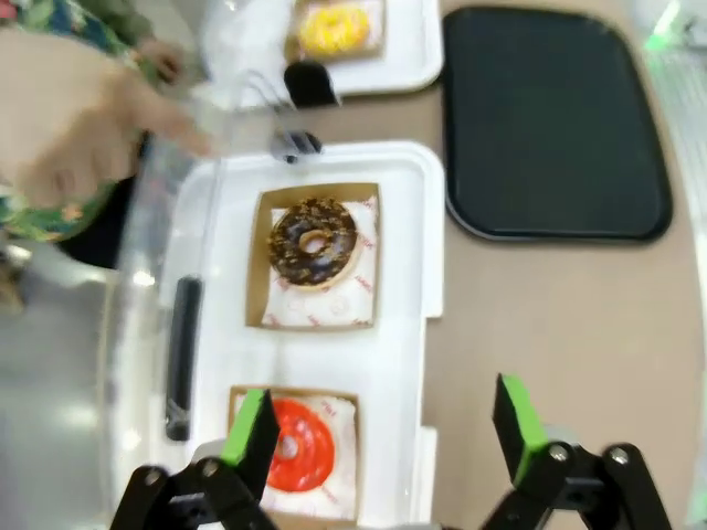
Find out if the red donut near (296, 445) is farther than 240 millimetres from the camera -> Yes
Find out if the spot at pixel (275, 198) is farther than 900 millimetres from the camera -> No
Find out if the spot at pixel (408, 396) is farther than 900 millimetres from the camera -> No
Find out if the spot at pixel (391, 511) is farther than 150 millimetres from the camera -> Yes
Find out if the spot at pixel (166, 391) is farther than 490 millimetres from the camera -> No
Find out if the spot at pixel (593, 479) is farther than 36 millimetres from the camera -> Yes
